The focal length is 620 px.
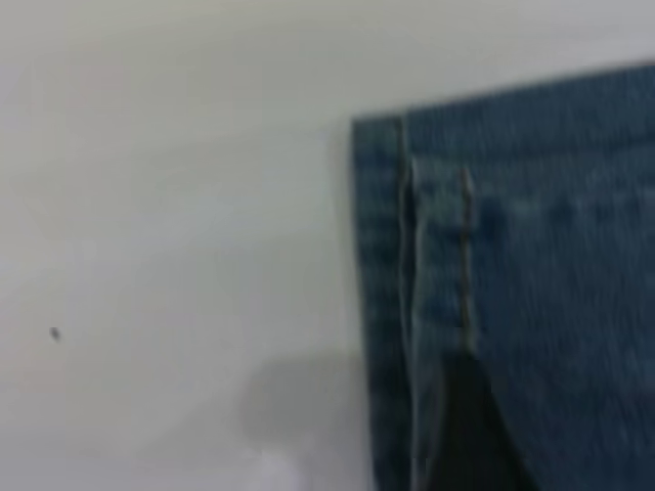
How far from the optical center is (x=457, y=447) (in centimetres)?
9.1

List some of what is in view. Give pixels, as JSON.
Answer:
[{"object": "hem", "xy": [384, 257]}]

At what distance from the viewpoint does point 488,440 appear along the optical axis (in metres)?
0.093
